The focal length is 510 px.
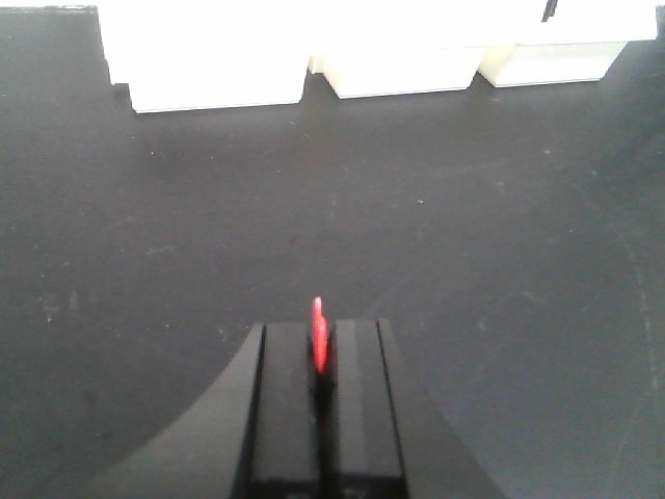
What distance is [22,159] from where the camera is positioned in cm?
34.3

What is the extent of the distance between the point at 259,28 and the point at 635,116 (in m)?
0.36

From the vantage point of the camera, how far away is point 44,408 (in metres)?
0.22

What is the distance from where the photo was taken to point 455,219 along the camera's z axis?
1.138 ft

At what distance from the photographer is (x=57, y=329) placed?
0.25m

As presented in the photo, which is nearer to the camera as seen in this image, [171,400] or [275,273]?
[171,400]

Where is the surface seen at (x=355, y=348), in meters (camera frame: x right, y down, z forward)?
(0.007, 0.023, 0.098)

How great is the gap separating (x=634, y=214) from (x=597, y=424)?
18.8 centimetres

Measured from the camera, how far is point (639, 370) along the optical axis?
270mm

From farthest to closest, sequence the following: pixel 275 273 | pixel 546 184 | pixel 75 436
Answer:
pixel 546 184
pixel 275 273
pixel 75 436

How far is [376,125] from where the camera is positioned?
16.79 inches

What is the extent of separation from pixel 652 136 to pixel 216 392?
0.50 meters

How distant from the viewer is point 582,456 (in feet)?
0.76

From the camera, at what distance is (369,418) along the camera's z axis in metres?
0.08

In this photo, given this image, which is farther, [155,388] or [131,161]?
[131,161]

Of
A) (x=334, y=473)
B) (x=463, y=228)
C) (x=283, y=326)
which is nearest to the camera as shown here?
(x=334, y=473)

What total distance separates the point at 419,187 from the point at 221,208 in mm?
142

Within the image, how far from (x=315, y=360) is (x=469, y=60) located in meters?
0.41

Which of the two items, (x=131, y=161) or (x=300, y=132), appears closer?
(x=131, y=161)

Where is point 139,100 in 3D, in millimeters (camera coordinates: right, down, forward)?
(-130, -91, 372)

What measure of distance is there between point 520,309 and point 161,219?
218 millimetres

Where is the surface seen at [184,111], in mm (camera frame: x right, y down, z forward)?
(-108, -91, 408)

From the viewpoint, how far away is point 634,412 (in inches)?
9.91
